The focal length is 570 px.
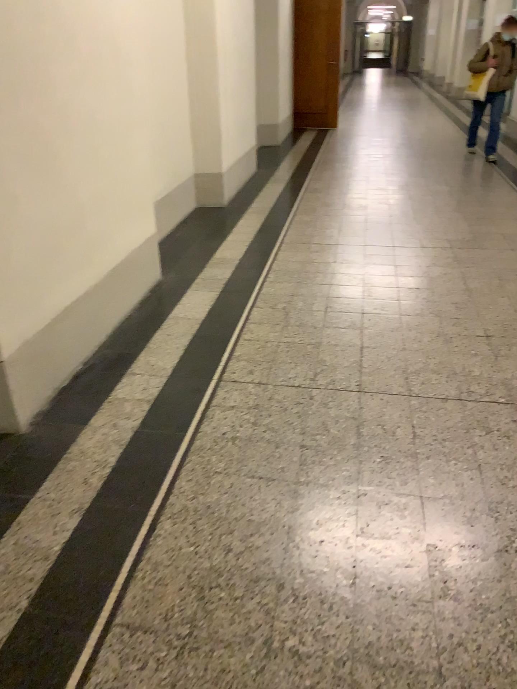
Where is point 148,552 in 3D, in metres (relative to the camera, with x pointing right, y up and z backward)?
(-0.32, -0.62, -1.66)

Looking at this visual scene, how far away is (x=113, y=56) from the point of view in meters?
2.74

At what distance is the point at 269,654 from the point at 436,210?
4328 millimetres

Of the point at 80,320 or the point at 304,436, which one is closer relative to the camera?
the point at 304,436

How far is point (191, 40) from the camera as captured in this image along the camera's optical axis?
459 cm

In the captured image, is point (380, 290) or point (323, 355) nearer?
point (323, 355)

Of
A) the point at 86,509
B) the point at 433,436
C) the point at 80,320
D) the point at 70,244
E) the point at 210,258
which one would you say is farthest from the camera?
the point at 210,258

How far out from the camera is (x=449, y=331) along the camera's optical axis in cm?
291

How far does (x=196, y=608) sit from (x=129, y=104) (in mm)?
2526

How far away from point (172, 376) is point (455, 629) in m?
1.52

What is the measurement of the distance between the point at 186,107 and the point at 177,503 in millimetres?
3860

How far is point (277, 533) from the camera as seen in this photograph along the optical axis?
67.3 inches

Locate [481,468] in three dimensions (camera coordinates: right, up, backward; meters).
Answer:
(0.78, -0.45, -1.98)

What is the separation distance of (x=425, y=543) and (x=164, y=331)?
5.65ft

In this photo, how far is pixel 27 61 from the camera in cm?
205

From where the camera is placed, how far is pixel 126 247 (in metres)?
3.18

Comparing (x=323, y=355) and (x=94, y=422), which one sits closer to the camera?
(x=94, y=422)

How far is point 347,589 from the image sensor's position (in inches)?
60.2

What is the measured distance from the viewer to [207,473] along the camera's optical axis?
1967mm

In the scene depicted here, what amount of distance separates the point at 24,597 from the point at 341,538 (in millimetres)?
893

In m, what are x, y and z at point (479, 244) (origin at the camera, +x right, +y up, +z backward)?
(1.61, 0.67, -4.15)

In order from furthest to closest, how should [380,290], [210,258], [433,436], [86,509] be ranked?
1. [210,258]
2. [380,290]
3. [433,436]
4. [86,509]

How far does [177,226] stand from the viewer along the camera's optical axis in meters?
4.81
